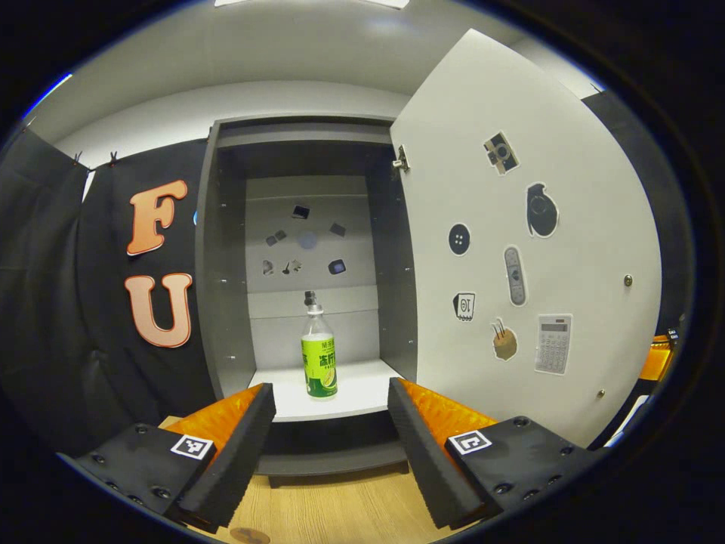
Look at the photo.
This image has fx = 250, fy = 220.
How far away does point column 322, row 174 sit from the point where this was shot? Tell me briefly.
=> Close to 26.4 inches.
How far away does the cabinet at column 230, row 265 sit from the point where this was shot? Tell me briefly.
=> Close to 18.5 inches.
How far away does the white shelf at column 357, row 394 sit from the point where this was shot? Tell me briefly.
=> Close to 16.9 inches.
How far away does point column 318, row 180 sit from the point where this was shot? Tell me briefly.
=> Close to 26.8 inches.
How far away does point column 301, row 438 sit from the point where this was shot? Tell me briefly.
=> Close to 18.9 inches.
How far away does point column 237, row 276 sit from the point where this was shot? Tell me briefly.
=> Close to 20.3 inches.
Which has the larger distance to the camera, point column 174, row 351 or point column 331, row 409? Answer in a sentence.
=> Point column 174, row 351 sits farther back.
